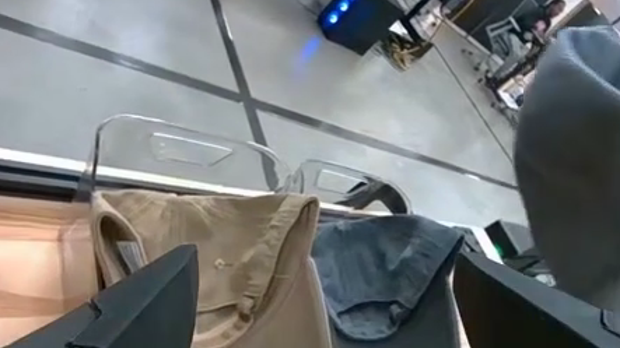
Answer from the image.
How far is the beige hat located at 233,287 beyond where the jaws currently end, along the gripper axis (mm)? No need to be exact. Just the number.
236
How far is the blue-grey hat located at 391,276 beyond where the jaws currently end, along the gripper axis (mm)? No need to be exact. Just the number.
327
Am I to the right of the beige hat located at 233,287, meaning I should slide left?
yes
What side-to-side motion aligns the claw with the blue-grey hat located at 391,276 (mm)? No need to be exact.
right 82
